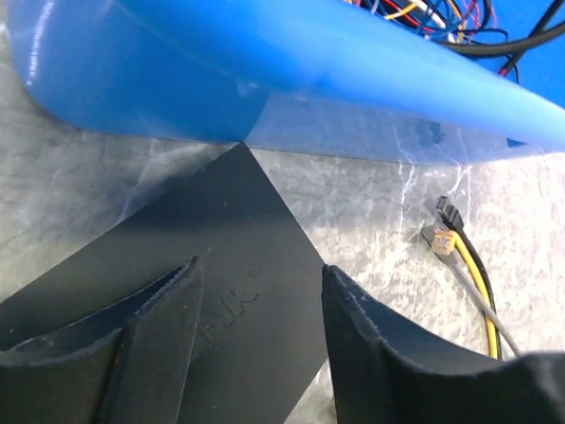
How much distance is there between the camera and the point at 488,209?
16.75 inches

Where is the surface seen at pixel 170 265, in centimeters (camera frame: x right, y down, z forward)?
(-4.0, 1.9, 14.6)

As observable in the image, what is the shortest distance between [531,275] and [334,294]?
460mm

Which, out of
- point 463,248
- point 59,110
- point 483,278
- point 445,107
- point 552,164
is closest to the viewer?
point 445,107

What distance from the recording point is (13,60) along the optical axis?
14.8 cm

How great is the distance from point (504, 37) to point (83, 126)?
13.26 inches

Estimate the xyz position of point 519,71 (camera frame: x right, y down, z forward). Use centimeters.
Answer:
(19.2, -11.3, 33.9)

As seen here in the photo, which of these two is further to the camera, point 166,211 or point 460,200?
point 460,200

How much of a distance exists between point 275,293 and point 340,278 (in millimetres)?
54

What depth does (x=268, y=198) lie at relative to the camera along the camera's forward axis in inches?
7.20

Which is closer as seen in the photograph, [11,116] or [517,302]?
[11,116]

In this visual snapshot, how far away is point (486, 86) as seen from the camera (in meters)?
0.104

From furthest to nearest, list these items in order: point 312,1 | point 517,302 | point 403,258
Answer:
1. point 517,302
2. point 403,258
3. point 312,1

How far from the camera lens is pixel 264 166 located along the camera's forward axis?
0.224m

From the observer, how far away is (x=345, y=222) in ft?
0.862

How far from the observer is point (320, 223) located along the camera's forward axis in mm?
247

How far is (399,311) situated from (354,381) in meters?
0.218

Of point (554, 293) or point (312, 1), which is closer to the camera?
point (312, 1)

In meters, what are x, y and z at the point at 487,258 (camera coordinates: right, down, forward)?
(0.198, 0.045, 0.403)

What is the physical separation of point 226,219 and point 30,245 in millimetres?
71

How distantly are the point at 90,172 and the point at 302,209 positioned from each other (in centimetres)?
11.7

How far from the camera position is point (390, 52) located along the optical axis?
0.077 m

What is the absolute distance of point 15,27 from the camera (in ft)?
0.461
